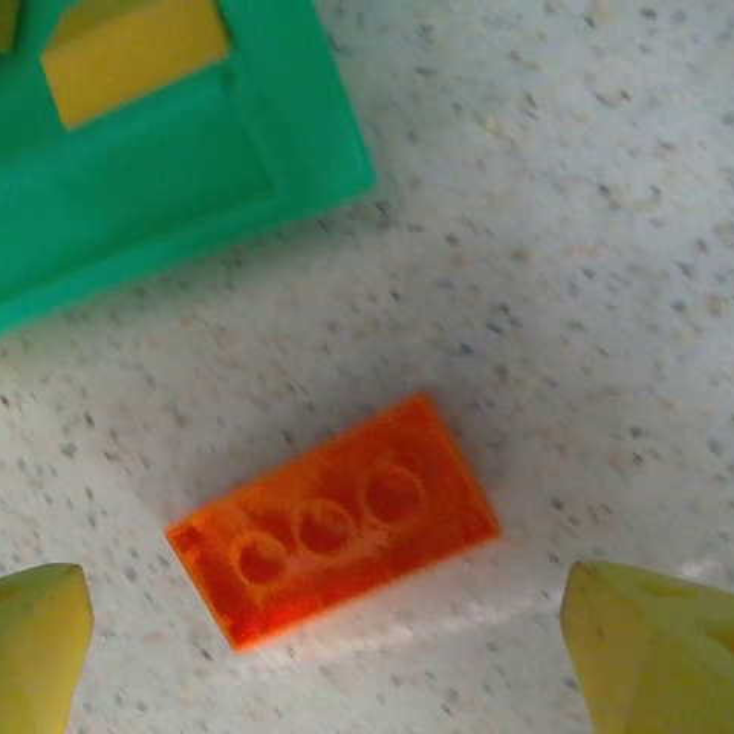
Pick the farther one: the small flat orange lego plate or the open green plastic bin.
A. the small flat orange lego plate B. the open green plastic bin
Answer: A.
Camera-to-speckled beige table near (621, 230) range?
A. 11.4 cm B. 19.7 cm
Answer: A.
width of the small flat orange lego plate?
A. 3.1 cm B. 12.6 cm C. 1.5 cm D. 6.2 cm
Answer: A.
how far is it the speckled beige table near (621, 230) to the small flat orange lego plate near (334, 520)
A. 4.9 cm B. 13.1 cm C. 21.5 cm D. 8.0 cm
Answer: D.
